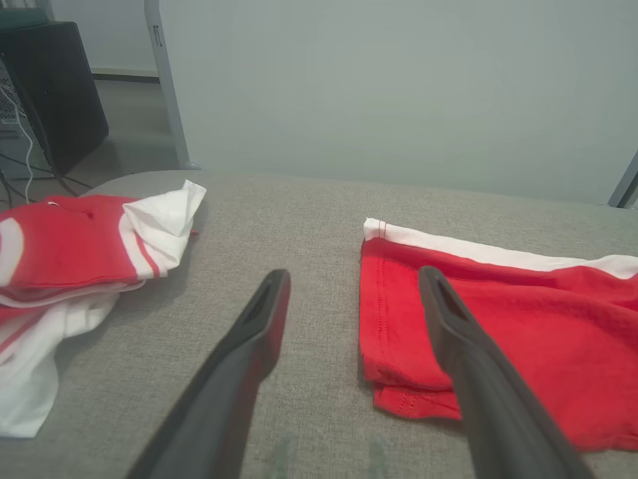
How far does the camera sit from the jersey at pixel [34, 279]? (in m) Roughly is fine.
0.19
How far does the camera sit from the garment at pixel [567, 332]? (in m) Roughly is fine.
0.19
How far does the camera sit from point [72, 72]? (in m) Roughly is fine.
1.25
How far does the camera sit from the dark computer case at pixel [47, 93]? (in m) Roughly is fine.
1.10
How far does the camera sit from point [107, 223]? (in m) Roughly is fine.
0.24
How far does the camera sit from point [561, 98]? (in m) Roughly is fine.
0.56
